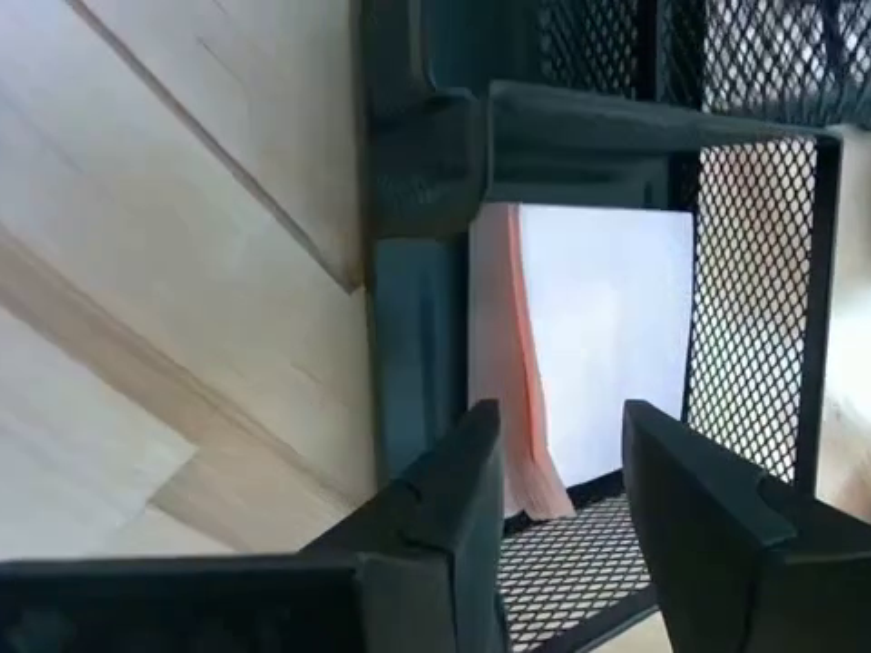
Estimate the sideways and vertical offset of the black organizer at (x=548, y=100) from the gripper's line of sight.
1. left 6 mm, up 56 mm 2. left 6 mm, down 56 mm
1.
